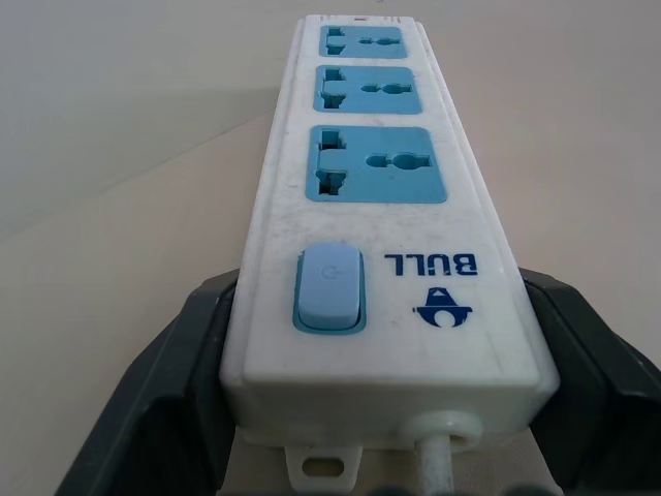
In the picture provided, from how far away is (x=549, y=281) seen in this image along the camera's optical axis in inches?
3.01

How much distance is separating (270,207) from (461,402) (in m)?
0.053

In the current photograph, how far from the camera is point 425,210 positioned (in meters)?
0.086

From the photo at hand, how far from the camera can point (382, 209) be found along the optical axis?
8.6cm

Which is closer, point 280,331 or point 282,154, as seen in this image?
point 280,331

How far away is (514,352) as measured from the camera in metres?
0.065

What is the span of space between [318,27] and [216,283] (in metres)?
0.125

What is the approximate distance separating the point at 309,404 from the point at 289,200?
0.140 feet

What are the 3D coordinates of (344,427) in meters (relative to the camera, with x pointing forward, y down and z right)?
(0.072, 0.032, 0.002)

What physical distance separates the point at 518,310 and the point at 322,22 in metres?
0.145

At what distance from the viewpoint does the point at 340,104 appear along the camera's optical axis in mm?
123

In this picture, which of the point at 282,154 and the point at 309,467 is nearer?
the point at 309,467

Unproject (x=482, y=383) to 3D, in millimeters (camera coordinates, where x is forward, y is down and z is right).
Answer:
(63, 21, 24)

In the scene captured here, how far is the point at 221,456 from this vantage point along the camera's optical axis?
2.63 inches

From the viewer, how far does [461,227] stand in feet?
0.271

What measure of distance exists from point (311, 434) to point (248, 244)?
38 millimetres

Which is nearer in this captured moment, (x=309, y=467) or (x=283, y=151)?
(x=309, y=467)

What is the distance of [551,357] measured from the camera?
66 millimetres

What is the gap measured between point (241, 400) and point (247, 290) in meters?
0.018

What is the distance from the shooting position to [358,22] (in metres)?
0.166

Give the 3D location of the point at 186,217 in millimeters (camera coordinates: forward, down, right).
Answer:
(142, -11, -50)
